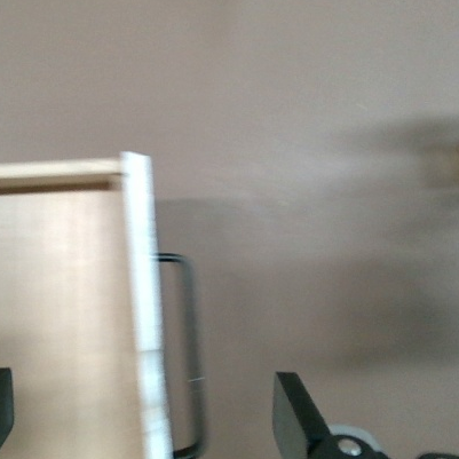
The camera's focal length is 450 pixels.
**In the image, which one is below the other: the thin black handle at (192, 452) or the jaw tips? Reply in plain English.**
In the image, the thin black handle at (192, 452) is below the jaw tips.

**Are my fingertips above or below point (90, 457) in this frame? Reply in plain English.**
In the frame, the fingertips are above point (90, 457).

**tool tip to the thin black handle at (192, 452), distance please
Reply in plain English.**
Distance from the claw tips to the thin black handle at (192, 452) is estimated at 14 in.

